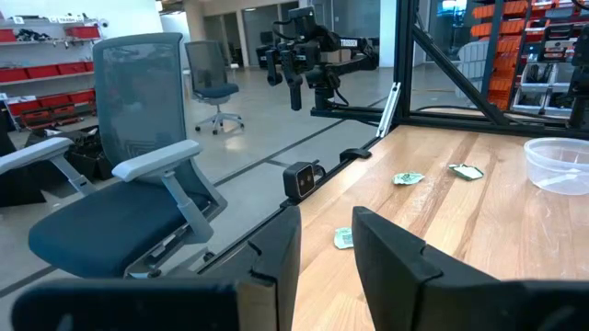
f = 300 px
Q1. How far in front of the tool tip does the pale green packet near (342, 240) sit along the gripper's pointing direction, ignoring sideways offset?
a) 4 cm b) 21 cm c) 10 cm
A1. b)

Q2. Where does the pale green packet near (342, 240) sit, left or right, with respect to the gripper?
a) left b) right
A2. b)

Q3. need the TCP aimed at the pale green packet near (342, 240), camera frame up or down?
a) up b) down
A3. b)

